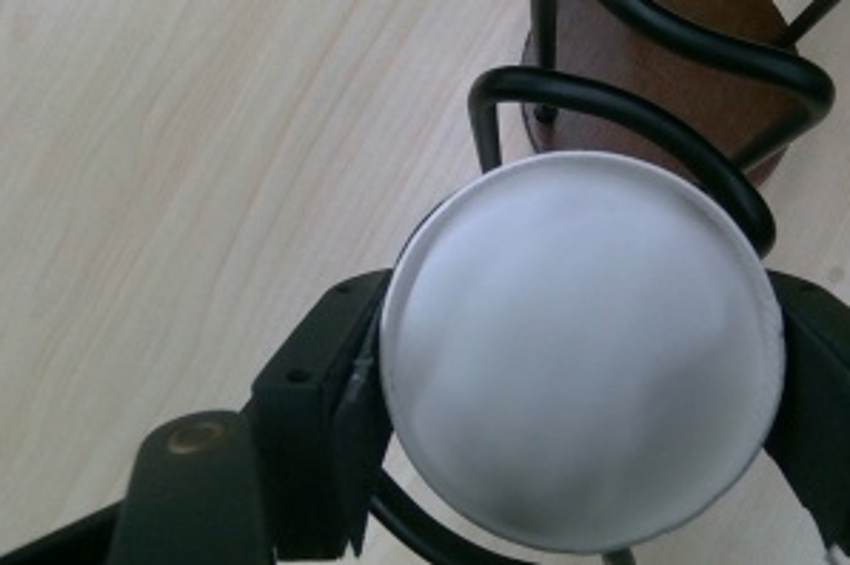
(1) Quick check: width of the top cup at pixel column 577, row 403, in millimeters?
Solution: 54mm
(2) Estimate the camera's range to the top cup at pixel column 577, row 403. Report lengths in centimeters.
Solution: 8.3cm
